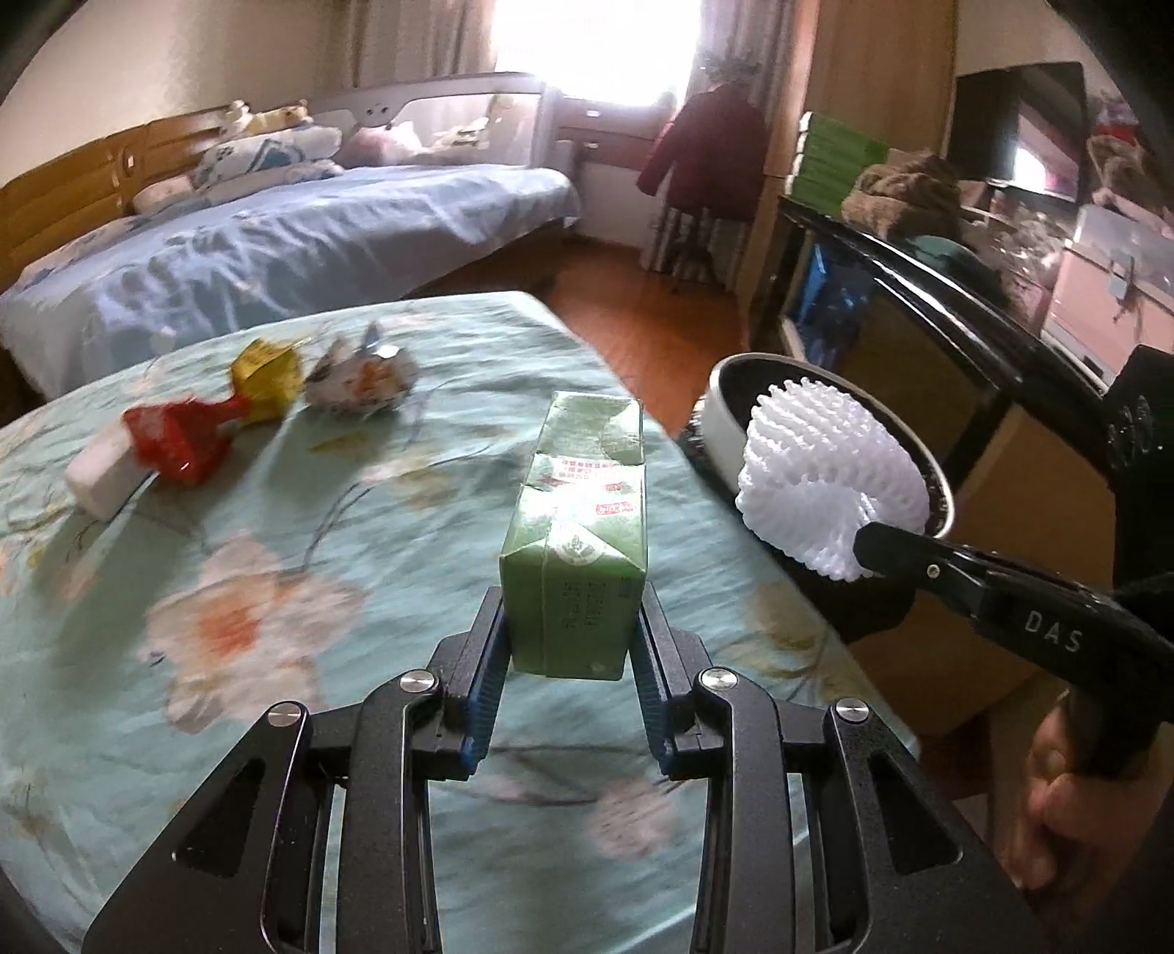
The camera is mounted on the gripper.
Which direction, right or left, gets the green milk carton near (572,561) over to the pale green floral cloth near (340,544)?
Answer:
Left.
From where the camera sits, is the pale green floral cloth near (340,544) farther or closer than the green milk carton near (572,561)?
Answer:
Farther.
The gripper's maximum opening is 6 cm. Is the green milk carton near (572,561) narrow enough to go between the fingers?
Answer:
Yes.
